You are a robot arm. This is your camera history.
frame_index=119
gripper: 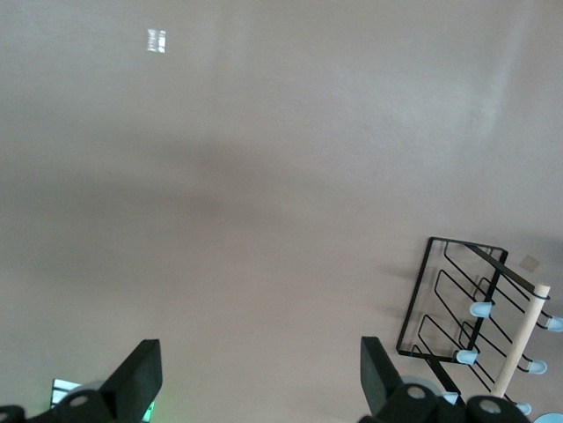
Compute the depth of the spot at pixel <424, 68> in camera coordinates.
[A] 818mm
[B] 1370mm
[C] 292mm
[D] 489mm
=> [D]
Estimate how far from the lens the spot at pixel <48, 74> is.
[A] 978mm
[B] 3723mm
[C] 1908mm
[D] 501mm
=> [D]
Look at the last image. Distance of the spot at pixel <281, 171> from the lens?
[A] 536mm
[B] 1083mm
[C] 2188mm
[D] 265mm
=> [A]
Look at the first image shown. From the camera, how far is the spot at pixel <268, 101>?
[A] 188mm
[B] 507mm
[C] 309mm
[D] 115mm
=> [B]
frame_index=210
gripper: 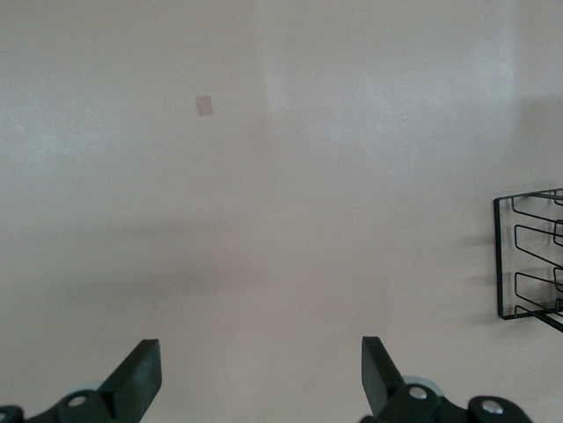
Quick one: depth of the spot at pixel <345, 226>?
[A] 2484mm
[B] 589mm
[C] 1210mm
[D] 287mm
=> [B]
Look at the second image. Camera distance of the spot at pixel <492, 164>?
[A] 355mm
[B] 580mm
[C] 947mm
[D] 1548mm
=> [B]
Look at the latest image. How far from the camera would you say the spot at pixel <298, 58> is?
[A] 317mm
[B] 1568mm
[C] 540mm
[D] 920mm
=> [C]
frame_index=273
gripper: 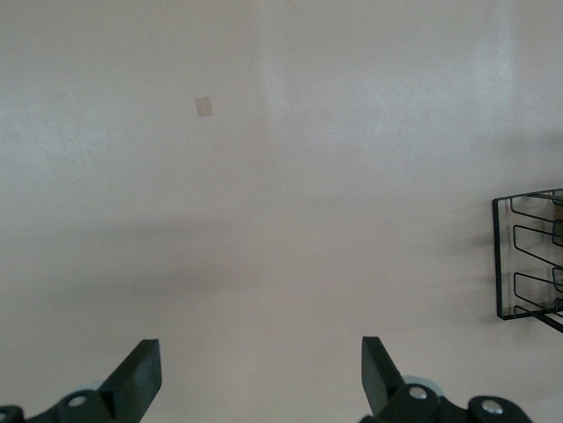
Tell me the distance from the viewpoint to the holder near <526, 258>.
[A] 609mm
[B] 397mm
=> [A]
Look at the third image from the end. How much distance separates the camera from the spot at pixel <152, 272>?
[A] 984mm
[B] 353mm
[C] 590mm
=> [C]
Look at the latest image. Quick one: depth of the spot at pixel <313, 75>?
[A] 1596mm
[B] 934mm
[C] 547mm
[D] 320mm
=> [C]
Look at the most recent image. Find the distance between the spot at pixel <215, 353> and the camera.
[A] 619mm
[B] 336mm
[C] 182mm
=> [A]
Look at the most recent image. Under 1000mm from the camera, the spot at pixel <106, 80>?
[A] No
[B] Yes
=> [B]
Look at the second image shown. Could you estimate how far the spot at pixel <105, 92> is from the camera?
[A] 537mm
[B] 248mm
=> [A]
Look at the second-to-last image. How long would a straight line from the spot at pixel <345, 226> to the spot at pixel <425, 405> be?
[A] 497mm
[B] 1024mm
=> [A]
